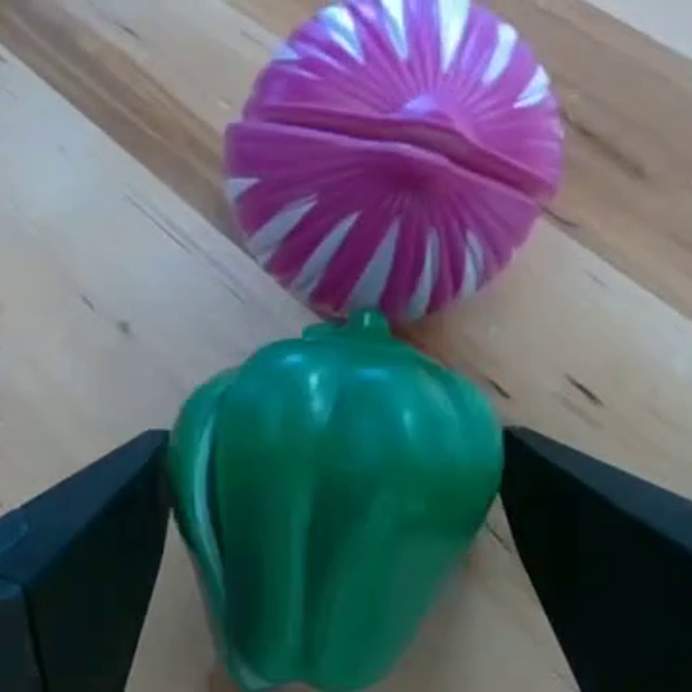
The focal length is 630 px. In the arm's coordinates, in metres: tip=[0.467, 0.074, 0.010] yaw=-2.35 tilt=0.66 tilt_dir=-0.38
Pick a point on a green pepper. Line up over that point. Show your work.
Green pepper: at (333, 504)
Where the gripper would land: (346, 458)
Error right in the image ≈ 0.003 m
Error up in the image ≈ -0.008 m
Image right, in the arm's axes = (cos(yaw), sin(yaw)) = (cos(-2.35), sin(-2.35)) = (-0.703, -0.711)
Image up, in the arm's axes = (-sin(yaw), cos(yaw)) = (0.711, -0.703)
Move = error right × image right + error up × image up = 0.003 × (-0.703, -0.711) + (-0.008) × (0.711, -0.703) = (-0.008, 0.003) m
Target = tip + move = (0.467, 0.074) + (-0.008, 0.003) = (0.459, 0.077) m
Length of the move = √((-0.008)² + 0.003²) = 0.009 m
Lined up before moving (within 0.02 m)? 0.009 < 0.02, so yes
